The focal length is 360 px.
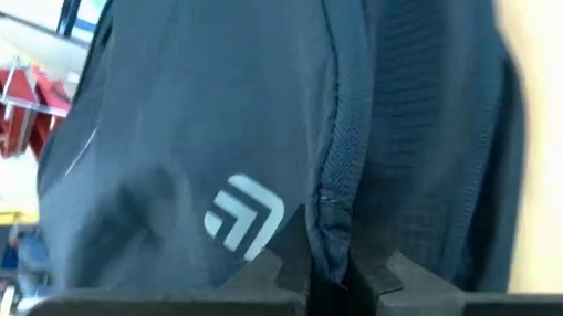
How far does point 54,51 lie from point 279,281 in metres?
4.38

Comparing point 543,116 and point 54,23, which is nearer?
point 543,116

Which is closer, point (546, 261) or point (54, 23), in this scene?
point (546, 261)

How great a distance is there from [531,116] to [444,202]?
0.05 m

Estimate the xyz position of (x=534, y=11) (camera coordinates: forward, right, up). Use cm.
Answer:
(14.6, 10.3, 6.0)

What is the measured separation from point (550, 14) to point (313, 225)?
5.27 inches

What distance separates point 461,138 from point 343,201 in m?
0.06

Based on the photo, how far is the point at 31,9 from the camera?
11.582 ft

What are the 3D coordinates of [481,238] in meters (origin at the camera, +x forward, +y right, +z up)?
(0.128, 0.072, -0.029)

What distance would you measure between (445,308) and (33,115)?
13.484ft

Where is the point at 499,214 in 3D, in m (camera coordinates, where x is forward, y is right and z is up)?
(0.129, 0.079, -0.021)

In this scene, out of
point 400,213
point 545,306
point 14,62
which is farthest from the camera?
point 14,62

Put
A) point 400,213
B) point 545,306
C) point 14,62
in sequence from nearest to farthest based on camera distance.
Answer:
point 545,306 < point 400,213 < point 14,62

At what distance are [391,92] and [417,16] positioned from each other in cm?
3.2

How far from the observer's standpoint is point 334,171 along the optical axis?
0.09 meters

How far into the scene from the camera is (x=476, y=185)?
0.12 m

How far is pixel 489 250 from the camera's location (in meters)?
0.13

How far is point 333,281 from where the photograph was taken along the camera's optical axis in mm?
76

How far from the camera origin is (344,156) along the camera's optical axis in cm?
9.3

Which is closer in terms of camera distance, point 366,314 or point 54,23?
point 366,314

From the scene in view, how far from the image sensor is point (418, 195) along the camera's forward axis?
0.12 meters

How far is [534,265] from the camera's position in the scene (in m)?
0.12

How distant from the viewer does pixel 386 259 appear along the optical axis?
0.234 feet
